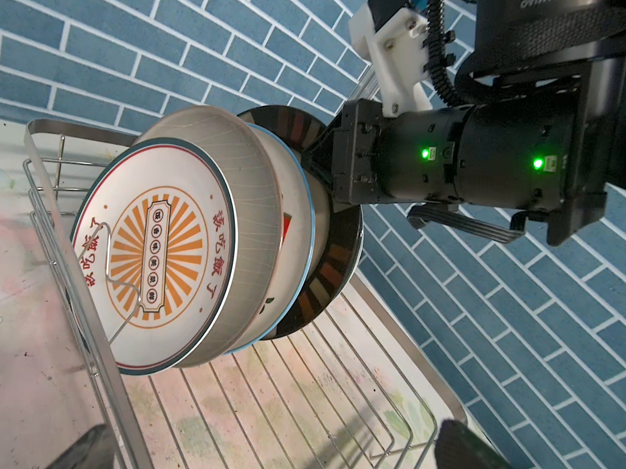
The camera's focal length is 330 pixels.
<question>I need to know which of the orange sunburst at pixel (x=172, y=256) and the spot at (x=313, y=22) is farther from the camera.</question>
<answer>The spot at (x=313, y=22).</answer>
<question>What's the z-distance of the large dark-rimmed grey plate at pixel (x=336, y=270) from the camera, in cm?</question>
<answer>30.5 cm.</answer>
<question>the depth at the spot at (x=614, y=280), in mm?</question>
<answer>566 mm.</answer>
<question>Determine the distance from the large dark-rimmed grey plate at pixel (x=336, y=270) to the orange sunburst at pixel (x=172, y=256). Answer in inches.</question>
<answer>5.7 in.</answer>
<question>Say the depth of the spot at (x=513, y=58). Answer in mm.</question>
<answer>149 mm.</answer>
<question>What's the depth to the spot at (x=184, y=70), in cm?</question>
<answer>51.3 cm.</answer>
